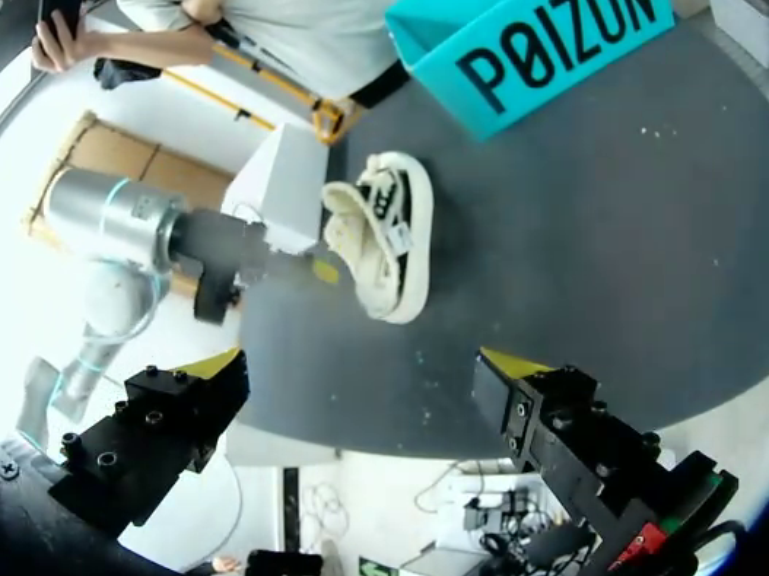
1. To put the shoebox where the shoe is, should it go right or left in the photo?
left
2. From what you can see, is the shoe narrow enough to fit between fingers opened to 31 cm?
yes
3. To head to the shoe, should the shoebox move down or up in the image?
down
